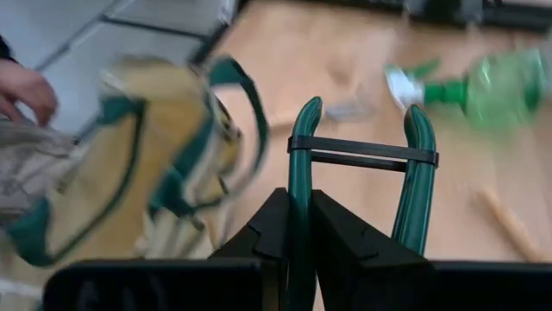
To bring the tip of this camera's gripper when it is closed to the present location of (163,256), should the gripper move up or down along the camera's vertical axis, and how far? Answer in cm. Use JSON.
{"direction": "down", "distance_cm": 4.5}

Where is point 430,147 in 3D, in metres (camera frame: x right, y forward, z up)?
(0.062, 0.110, 0.003)

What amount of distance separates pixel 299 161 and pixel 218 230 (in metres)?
0.16

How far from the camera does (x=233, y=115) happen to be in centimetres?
38.7

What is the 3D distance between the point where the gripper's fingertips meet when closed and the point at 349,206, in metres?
0.21

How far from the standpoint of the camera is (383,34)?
0.48 metres

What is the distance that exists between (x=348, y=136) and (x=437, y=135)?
0.11 m

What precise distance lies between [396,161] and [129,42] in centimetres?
220.2

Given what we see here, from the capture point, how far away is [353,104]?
1.275ft

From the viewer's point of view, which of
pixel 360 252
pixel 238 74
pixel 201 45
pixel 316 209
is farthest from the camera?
pixel 201 45

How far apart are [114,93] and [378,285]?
233 millimetres

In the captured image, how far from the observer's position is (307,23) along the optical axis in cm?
50.5

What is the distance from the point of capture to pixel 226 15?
20.35 inches

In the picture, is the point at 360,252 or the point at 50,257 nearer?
the point at 360,252

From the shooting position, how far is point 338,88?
0.41 meters

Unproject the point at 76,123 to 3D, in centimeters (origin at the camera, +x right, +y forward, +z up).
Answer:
(-107.6, 151.2, 17.2)

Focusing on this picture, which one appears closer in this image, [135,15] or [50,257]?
[50,257]

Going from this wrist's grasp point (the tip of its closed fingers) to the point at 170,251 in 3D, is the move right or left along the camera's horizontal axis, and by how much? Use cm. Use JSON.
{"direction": "left", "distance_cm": 7.7}

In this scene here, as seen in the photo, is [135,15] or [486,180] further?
[135,15]

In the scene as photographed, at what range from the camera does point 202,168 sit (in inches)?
7.32

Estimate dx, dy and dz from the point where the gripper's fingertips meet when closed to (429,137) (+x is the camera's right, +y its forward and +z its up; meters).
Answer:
(0.052, 0.003, 0.025)

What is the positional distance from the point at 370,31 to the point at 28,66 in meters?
2.23

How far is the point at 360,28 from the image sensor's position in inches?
19.32

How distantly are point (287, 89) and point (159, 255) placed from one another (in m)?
0.30

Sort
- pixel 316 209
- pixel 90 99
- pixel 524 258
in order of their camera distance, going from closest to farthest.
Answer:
pixel 316 209 → pixel 524 258 → pixel 90 99

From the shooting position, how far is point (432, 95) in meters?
0.36

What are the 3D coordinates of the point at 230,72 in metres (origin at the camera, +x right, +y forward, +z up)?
(-0.032, 0.207, 0.060)
